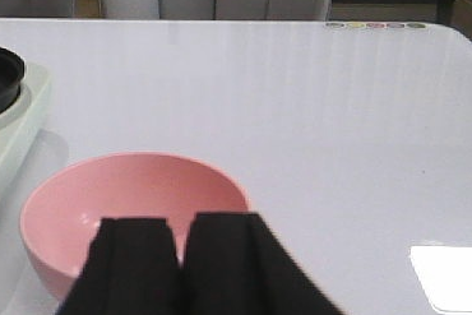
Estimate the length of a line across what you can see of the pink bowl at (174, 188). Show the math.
True size ≈ 12.5 cm
Opposite edges: (27, 247), (224, 172)
Apparent size = √((224 − 27)² + (247 − 172)²) = 211 px
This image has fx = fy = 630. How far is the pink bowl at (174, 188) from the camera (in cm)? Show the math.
Distance from the camera = focal length × true size ÷ apparent size = 630 × 12.5 ÷ 211 = 37.3 cm
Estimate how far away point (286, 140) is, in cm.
56.4
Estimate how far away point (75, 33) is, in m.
0.854
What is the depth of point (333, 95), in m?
0.661
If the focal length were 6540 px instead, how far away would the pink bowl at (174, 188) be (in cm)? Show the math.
Distance from the camera = focal length × true size ÷ apparent size = 6540 × 12.5 ÷ 211 = 387.4 cm
